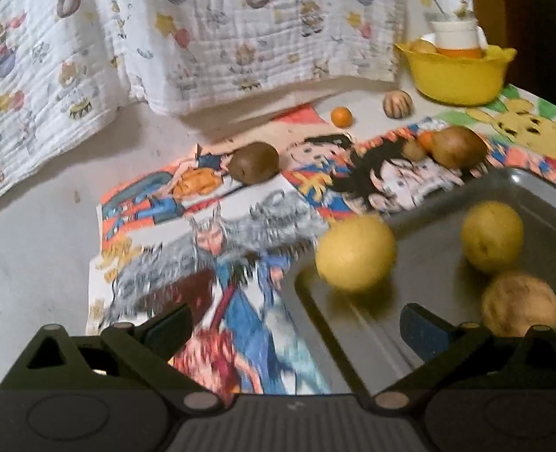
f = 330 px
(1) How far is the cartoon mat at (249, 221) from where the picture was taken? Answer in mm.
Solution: Approx. 343 mm.
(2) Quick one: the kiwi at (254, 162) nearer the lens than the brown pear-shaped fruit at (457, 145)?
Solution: No.
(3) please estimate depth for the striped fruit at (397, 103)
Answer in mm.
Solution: Approx. 456 mm.
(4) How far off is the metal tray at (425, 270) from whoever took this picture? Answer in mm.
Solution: Approx. 244 mm.
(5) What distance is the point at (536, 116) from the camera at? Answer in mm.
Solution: Approx. 403 mm.
